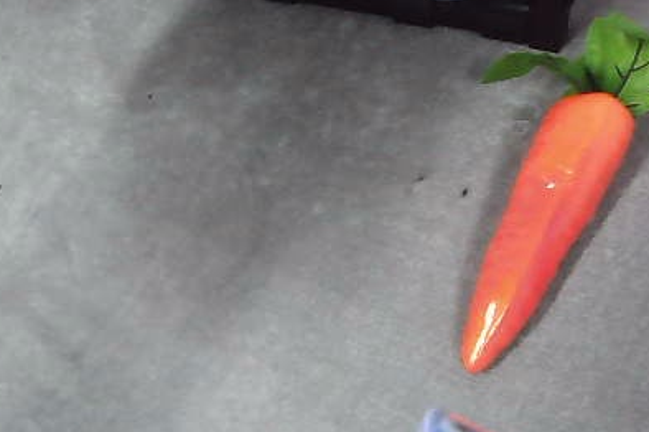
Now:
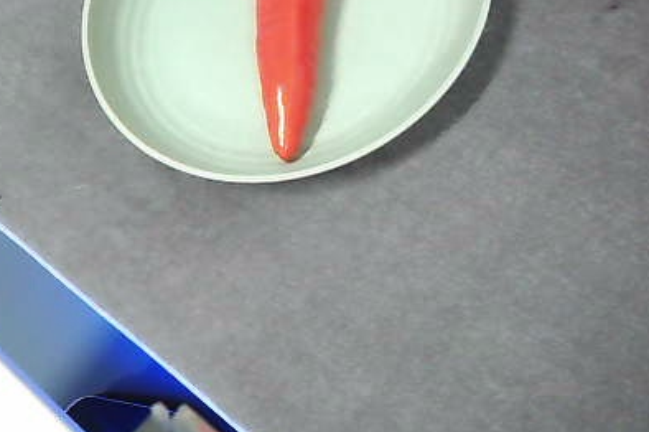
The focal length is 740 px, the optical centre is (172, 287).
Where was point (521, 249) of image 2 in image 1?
[371, 395]
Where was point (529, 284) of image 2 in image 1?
[381, 426]
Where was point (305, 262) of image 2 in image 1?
[192, 430]
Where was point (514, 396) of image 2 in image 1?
out of view
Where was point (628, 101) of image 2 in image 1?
[442, 255]
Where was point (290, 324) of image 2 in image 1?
out of view
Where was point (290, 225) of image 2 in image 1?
[177, 397]
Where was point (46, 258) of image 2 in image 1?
out of view
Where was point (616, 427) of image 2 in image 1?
out of view
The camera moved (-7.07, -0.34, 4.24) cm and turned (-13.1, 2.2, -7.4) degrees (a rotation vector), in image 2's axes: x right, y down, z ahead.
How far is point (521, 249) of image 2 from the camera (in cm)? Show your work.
Same point in image 1: (371, 395)
Lens distortion: small
With the camera's turn undone = (371, 395) rotated by (13.1, -2.2, 7.4) degrees = (334, 248)
Parallax in x = 334 − 521 = -187 px
Pixels from centre = 334 − 172 = 162 px
Depth = (focal length × move right − pixels from centre × move ahead) / parallax = (740 × (-7.07) − 162 × 4.24) / (-187) = (-5231.8 − 686.88) / (-187) = -5918.68 / (-187) = 31.7 cm
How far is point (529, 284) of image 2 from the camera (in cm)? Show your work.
Same point in image 1: (381, 426)
Lens distortion: small
With the camera's turn undone = (381, 426) rotated by (13.1, -2.2, 7.4) degrees = (339, 278)
Parallax in x = 339 − 529 = -190 px
Pixels from centre = 339 − 172 = 167 px
Depth = (focal length × move right − pixels from centre × move ahead) / parallax = (740 × (-7.07) − 167 × 4.24) / (-190) = (-5231.8 − 708.08) / (-190) = -5939.88 / (-190) = 31.3 cm
